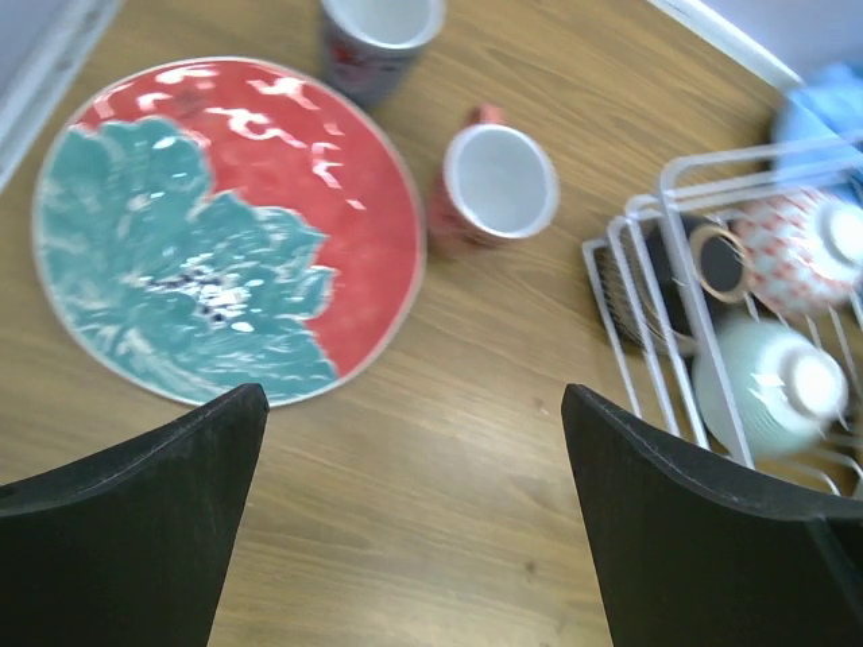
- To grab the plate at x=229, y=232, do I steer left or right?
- left
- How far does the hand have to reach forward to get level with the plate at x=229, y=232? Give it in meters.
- about 0.171 m
